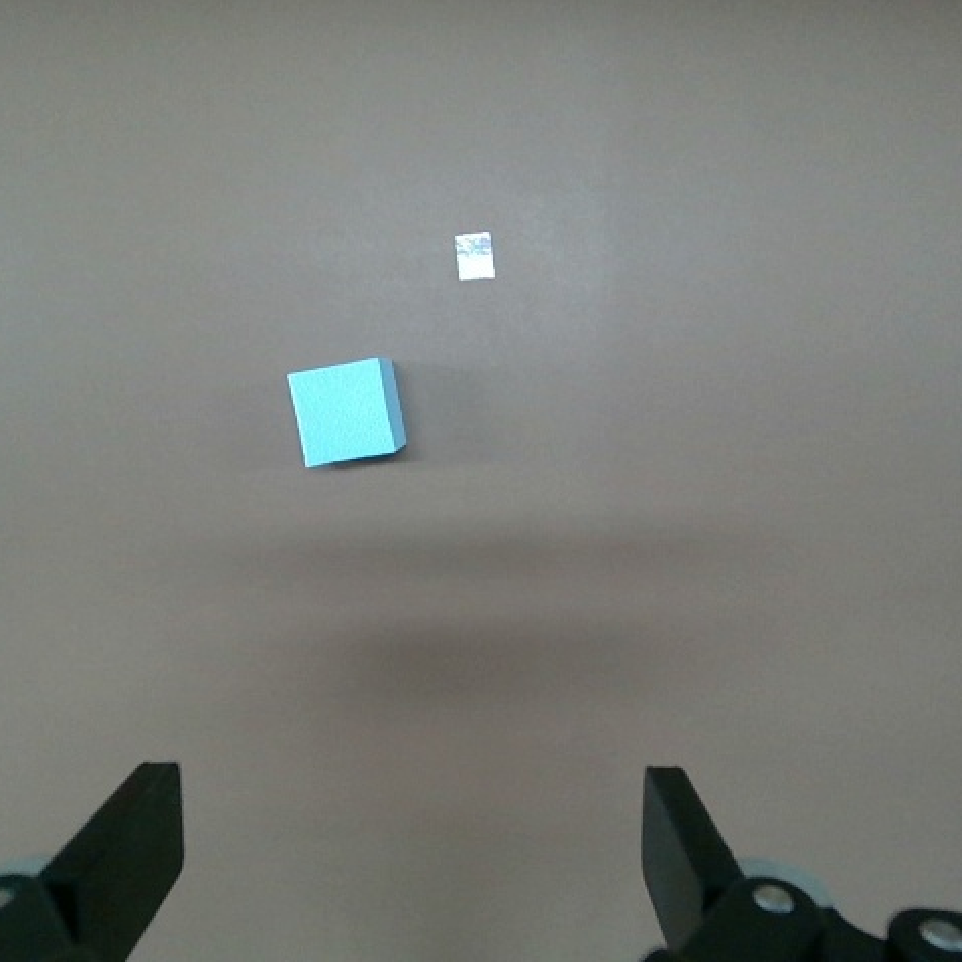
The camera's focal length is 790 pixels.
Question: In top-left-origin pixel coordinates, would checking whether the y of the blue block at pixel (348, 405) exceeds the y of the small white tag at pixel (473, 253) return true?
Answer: yes

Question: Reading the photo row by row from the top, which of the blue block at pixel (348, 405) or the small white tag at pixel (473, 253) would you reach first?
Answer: the small white tag

